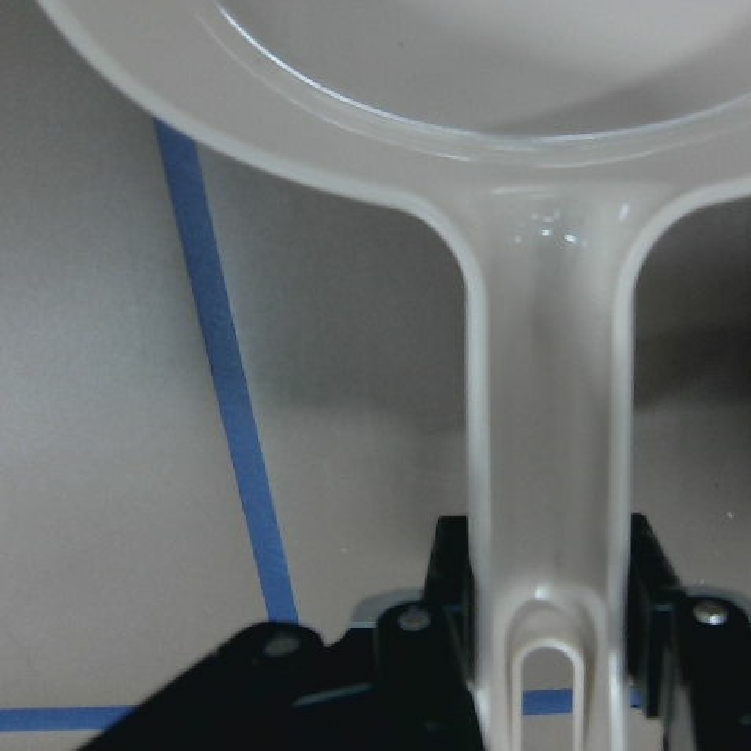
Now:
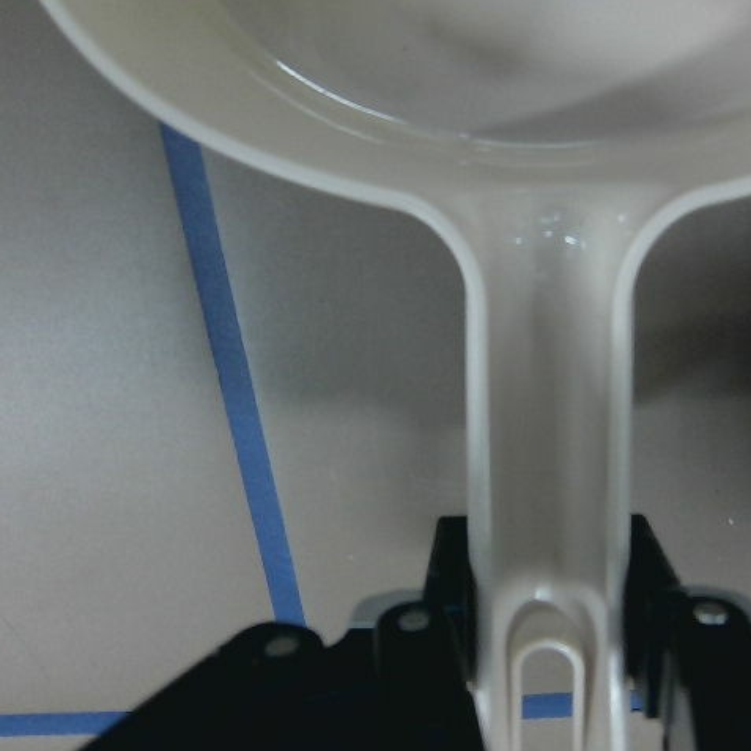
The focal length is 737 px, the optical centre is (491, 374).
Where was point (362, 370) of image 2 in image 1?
[356, 361]
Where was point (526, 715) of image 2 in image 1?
[526, 711]
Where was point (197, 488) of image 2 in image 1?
[188, 480]
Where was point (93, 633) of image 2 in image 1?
[81, 627]
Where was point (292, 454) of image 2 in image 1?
[284, 445]
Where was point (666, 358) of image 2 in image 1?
[665, 350]
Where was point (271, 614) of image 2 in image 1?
[265, 611]
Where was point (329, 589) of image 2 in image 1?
[322, 583]
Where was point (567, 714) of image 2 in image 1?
[567, 710]
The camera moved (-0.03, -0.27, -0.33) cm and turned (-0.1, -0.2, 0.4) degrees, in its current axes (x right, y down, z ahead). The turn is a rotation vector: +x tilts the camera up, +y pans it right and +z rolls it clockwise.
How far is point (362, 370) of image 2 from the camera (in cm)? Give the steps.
Match in image 1: (356, 361)
Lens distortion: small
With the camera's turn undone = (356, 361) rotated by (0.1, 0.2, -0.4) degrees = (359, 361)
Parallax in y = 361 - 370 = -9 px, too small to triangulate
Depth ≈ 21.0 cm
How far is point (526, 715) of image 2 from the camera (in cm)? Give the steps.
Match in image 1: (526, 711)
Lens distortion: small
With the camera's turn undone = (526, 711) rotated by (0.1, 0.2, -0.4) degrees = (531, 709)
Parallax in y = 709 - 715 = -6 px, too small to triangulate
Depth ≈ 24.2 cm
